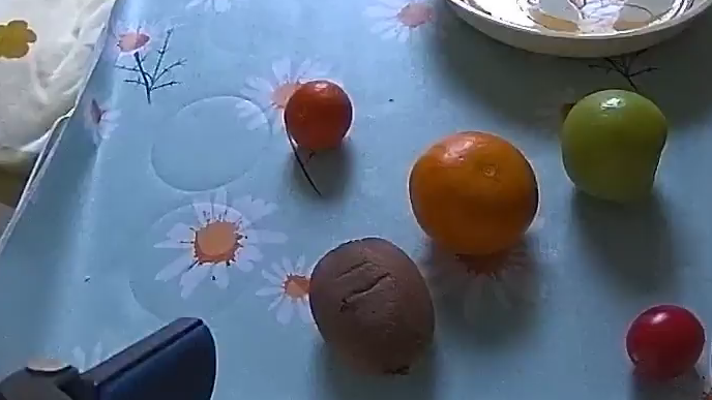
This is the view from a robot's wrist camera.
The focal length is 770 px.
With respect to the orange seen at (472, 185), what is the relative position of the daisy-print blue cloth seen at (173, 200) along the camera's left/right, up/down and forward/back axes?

left by 158 millimetres, down by 11 millimetres, forward by 55 millimetres

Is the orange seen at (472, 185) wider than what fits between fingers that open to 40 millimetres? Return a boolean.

true

